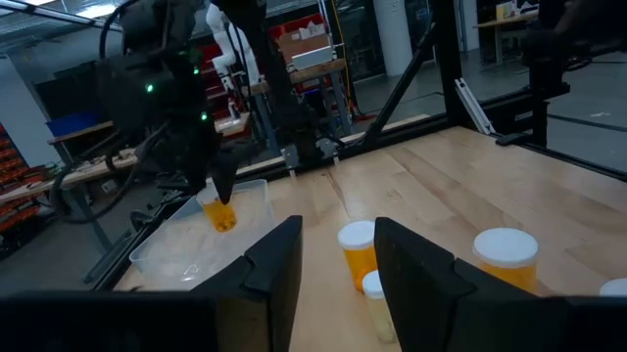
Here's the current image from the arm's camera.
If I want the fingers aimed exactly at the round white cap at column 356, row 236, how do I shift them without going forward? Report lengths in cm. Answer in JSON. Count right and down as positive.
=> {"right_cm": 3.1, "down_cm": 11.4}
How far forward of the tool tip is the round white cap at column 356, row 236, along the tool axis? Report lengths in cm. Answer in JSON.
=> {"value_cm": 19.5}
